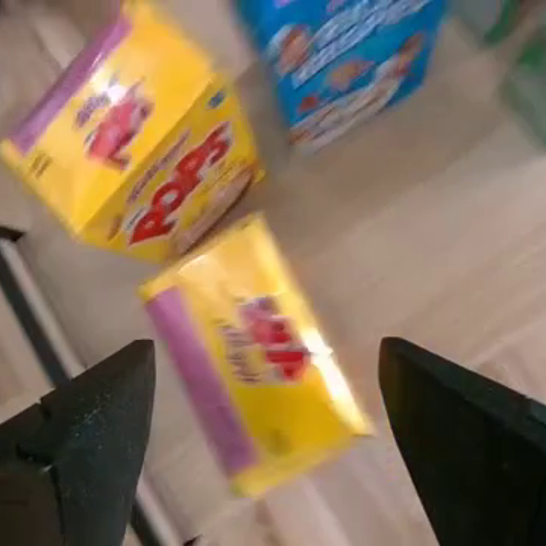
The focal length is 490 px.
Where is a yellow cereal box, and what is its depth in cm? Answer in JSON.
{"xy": [131, 150], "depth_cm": 15.0}
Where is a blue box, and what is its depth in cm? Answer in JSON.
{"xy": [346, 47], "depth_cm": 18.0}
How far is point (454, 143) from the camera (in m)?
0.247
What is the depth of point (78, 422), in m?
0.067
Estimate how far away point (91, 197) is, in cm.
15.2
